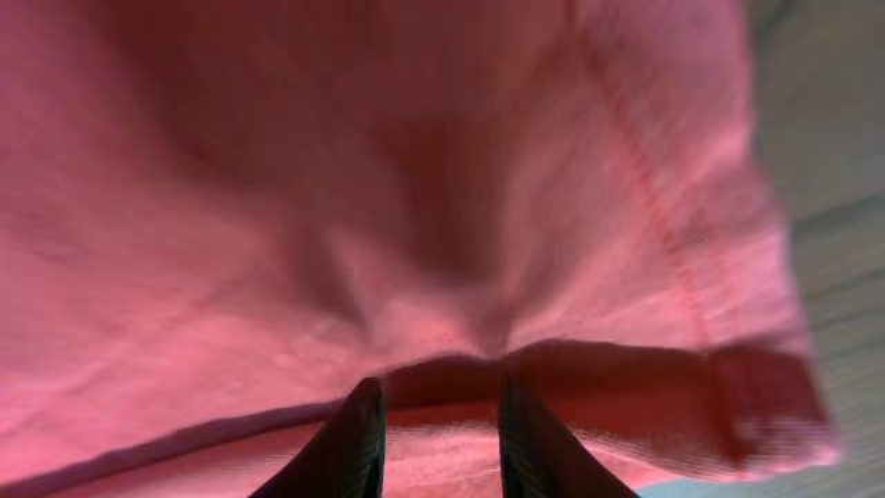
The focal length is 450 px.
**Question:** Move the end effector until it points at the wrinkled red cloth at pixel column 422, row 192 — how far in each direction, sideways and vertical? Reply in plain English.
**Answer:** You'd go 0.3cm left and 4.5cm up.

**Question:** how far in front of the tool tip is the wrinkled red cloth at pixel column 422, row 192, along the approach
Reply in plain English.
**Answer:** About 0.9cm.

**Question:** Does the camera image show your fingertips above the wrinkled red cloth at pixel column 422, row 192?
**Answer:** No.

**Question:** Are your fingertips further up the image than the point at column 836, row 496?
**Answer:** Yes.

